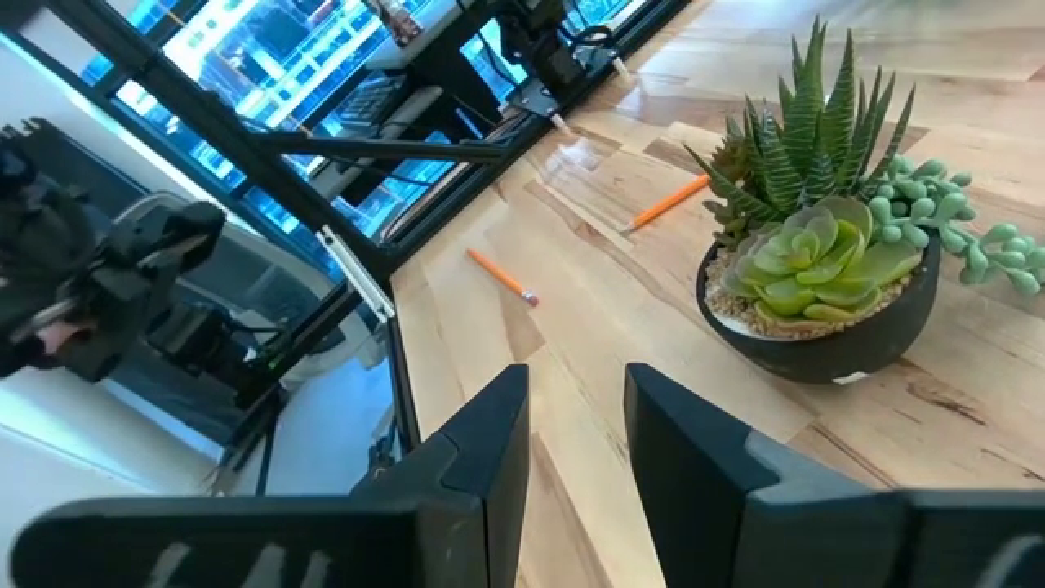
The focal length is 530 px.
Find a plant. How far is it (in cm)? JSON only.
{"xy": [807, 268], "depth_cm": 21.4}
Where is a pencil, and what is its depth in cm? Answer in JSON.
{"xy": [477, 255], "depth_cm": 59.2}
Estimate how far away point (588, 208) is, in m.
0.51
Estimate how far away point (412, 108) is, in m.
1.11
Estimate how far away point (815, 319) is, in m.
0.21
